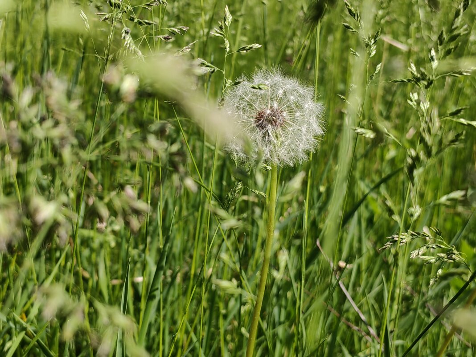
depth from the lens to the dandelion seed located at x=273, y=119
Around 29.7 centimeters
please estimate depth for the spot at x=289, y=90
Around 31.4 centimeters
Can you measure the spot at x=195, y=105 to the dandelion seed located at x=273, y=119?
Around 9.1 centimeters
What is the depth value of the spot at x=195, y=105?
Around 21.1 centimeters
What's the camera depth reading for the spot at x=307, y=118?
Around 31.0 centimeters
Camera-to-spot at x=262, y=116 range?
Around 29.9 centimeters
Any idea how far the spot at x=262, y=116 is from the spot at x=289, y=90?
Around 2.4 centimeters
